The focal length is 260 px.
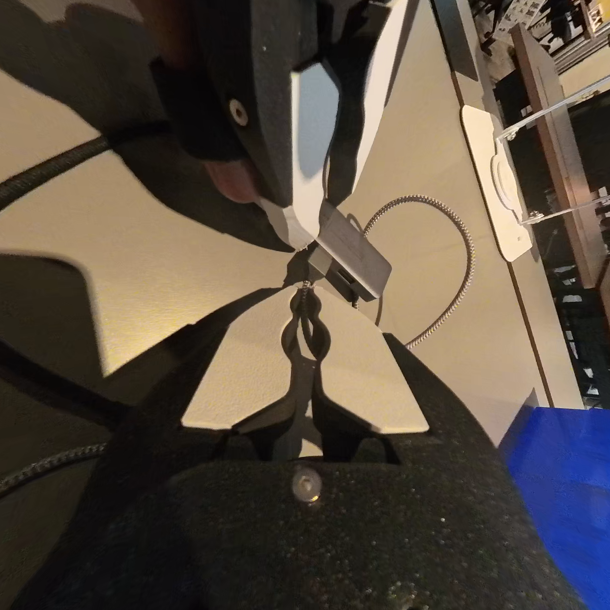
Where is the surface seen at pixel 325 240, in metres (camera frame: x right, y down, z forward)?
(0.012, -0.038, 0.149)

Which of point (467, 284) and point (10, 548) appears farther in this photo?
point (467, 284)

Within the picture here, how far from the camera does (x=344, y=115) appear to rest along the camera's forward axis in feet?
0.378

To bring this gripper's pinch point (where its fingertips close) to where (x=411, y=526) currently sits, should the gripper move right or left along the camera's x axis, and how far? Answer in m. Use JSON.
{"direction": "right", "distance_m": 0.019}

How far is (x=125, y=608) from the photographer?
1.40 inches

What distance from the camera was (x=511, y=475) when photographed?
260 mm

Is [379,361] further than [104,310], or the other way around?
[104,310]

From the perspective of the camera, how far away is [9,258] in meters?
0.090

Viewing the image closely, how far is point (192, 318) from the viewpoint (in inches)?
4.78

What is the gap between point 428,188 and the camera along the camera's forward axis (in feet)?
0.881

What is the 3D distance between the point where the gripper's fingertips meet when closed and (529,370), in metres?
0.394

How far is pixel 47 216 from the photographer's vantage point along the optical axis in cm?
9.7

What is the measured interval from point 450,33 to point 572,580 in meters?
0.607

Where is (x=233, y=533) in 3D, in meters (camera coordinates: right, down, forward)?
(-0.012, 0.038, 0.042)

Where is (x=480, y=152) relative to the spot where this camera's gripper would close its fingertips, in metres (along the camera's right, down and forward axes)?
(0.248, -0.204, 0.218)

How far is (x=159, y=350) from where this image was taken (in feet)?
0.367

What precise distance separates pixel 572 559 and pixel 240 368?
0.276m

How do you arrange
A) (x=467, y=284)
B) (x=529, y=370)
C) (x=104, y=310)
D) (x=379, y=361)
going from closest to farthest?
1. (x=379, y=361)
2. (x=104, y=310)
3. (x=467, y=284)
4. (x=529, y=370)

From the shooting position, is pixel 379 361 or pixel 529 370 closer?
pixel 379 361

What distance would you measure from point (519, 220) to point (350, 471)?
517 millimetres

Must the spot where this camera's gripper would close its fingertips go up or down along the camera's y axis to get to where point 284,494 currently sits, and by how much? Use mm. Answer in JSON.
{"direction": "down", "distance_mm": 46}

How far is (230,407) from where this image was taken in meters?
0.066

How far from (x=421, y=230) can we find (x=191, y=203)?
8.23 inches

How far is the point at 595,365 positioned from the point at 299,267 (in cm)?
193.4

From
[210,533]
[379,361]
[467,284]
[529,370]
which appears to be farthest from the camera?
[529,370]

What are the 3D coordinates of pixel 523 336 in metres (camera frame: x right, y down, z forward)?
(0.308, 0.045, 0.361)

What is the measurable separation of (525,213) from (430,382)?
1.702 feet
